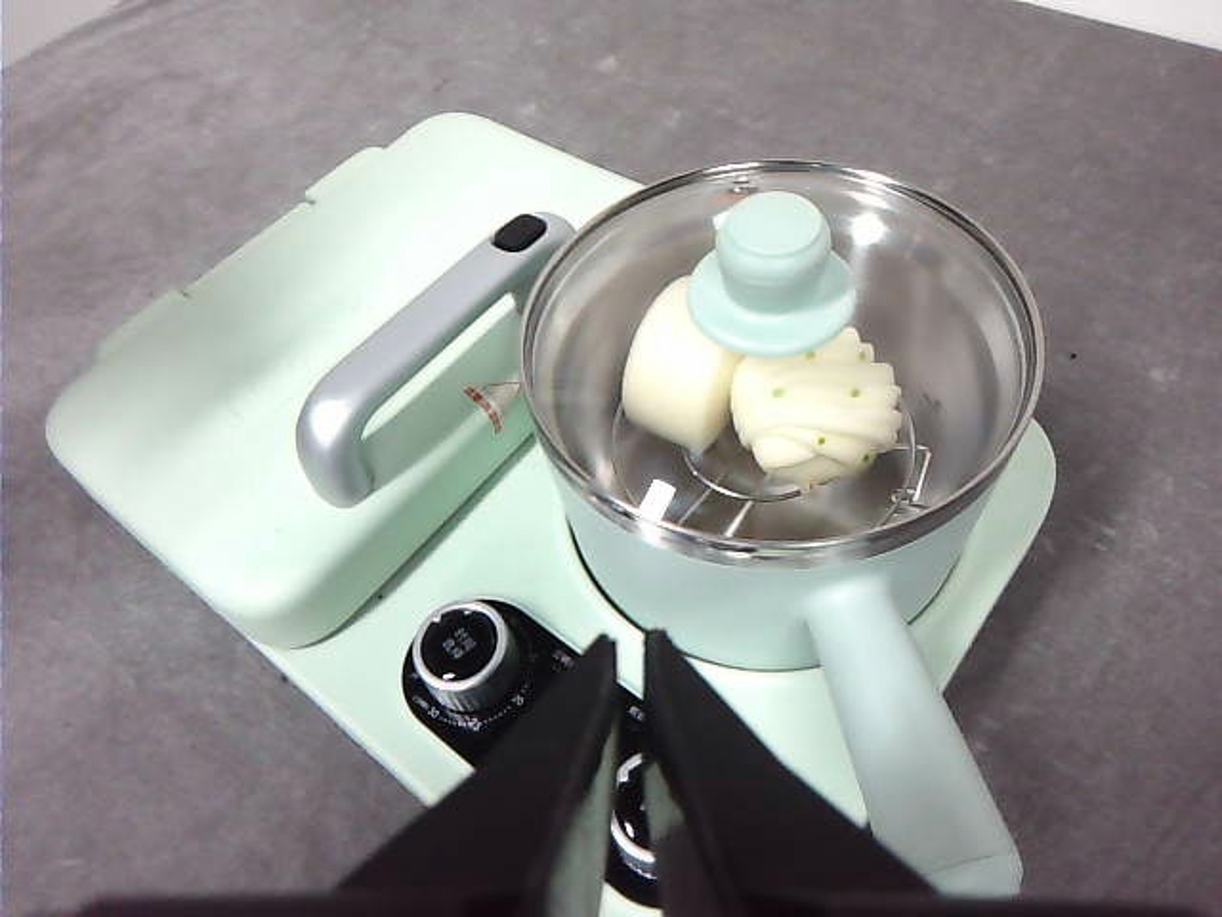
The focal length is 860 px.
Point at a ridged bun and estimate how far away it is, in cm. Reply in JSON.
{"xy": [820, 413], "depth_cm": 27.1}
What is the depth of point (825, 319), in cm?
24.4
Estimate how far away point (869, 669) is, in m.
0.231
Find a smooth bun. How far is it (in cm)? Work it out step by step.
Position in the image: (678, 369)
Edge pixels: (631, 349), (733, 375)
Size in pixels = sqrt((733 - 631)^2 + (375 - 349)^2) = 105 px
True size: about 3.7 cm
Depth = focal length * true size / size in pixels = 860 * 3.7 / 105 = 30.3 cm
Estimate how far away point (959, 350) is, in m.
0.274
